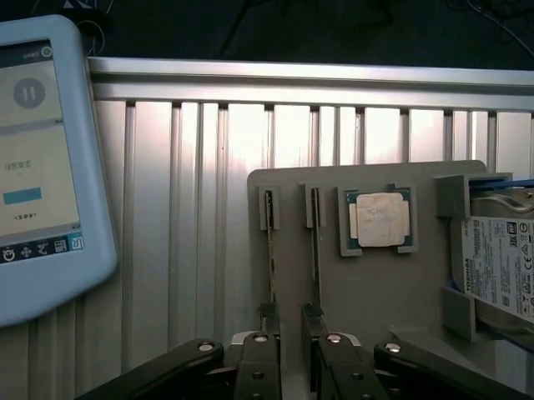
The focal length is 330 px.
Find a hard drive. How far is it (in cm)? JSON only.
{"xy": [501, 267], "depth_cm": 21.6}
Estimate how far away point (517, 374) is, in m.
0.290
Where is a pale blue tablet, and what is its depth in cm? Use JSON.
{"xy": [42, 167], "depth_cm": 24.9}
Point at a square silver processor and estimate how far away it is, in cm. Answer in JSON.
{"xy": [380, 220], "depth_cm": 26.5}
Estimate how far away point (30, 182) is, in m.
0.249
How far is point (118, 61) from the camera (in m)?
0.282
